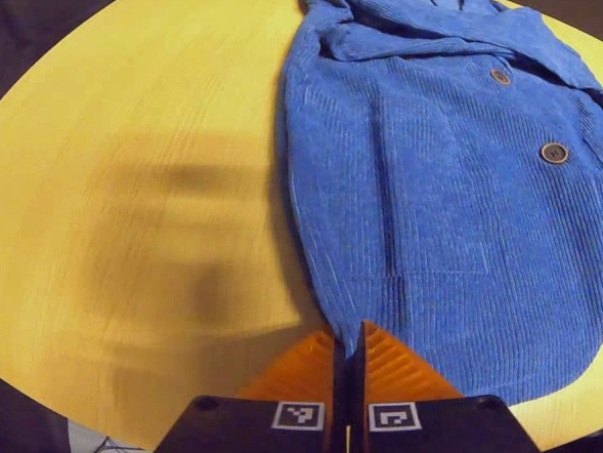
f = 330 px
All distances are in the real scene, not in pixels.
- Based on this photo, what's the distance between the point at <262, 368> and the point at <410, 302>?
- 8.3 cm.
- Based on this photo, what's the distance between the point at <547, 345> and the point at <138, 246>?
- 24.7 cm.
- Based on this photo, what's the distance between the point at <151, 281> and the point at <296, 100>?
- 15.8 cm.
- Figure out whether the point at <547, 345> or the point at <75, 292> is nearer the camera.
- The point at <547, 345>.
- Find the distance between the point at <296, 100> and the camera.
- 20.6 cm.
